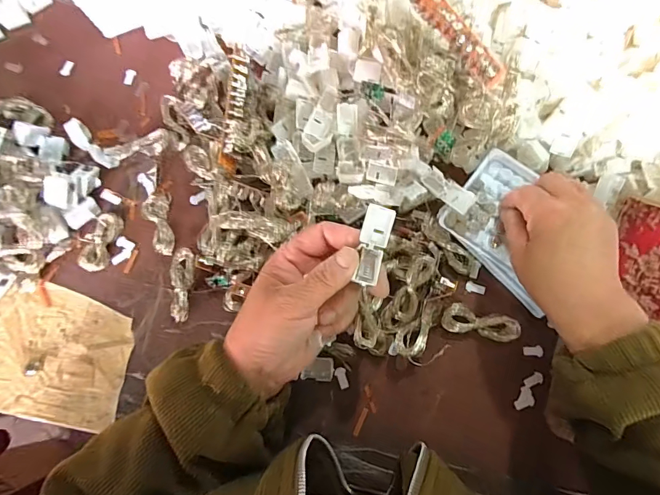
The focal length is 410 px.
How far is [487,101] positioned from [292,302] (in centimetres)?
25.9

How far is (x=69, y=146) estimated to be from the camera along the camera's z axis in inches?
16.60

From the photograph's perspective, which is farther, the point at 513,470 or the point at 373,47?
the point at 373,47

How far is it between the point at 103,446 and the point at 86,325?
11.7cm

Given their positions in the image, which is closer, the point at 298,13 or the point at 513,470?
the point at 513,470

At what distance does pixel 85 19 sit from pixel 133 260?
27.0 cm

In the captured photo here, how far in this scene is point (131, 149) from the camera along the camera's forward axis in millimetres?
407

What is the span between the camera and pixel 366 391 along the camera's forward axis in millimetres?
340

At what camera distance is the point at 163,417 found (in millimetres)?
270

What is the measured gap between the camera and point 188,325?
1.198 feet

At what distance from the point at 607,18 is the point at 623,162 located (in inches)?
5.39

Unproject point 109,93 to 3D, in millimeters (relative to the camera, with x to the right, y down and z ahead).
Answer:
(-224, -159, 446)

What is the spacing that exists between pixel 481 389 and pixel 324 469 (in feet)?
0.472

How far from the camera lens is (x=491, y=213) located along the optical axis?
1.150ft

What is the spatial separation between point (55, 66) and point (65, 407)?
34.5cm

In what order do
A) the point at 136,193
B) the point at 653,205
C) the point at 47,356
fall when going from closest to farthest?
1. the point at 653,205
2. the point at 47,356
3. the point at 136,193

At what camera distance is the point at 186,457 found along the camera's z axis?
0.262 meters

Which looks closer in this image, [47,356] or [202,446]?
[202,446]

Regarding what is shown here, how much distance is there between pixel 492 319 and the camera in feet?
1.111

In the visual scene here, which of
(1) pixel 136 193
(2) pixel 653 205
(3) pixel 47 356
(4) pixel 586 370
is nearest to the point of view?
(4) pixel 586 370

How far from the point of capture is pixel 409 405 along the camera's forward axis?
337mm

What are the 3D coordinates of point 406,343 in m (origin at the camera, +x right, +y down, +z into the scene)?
(0.064, 0.080, 0.331)

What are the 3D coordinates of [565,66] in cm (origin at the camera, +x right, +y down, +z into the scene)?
(21.4, -16.4, 34.9)
